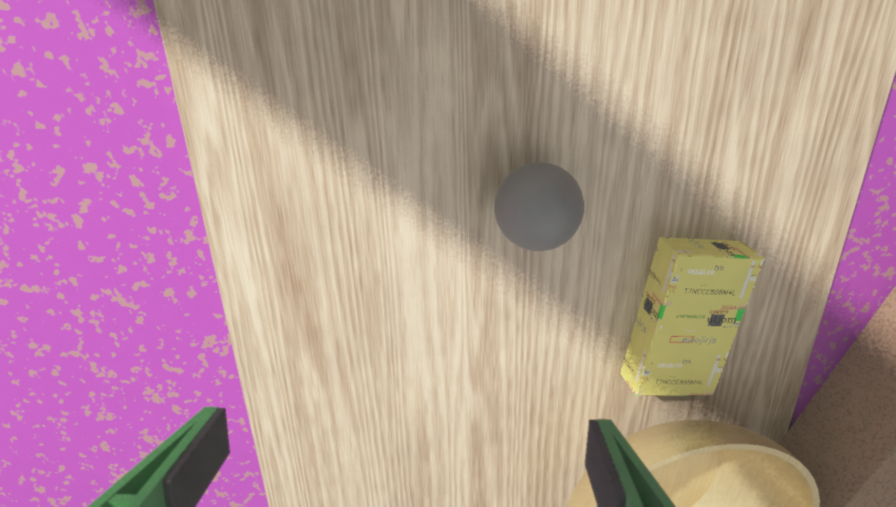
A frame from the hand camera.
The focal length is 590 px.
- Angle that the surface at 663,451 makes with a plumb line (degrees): 5°
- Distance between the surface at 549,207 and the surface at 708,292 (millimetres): 118 mm
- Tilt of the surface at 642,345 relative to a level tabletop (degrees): 90°
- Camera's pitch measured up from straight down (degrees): 27°
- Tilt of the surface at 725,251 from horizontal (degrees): 88°
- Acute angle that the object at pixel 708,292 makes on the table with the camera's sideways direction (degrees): 84°
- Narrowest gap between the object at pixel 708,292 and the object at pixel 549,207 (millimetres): 61 mm
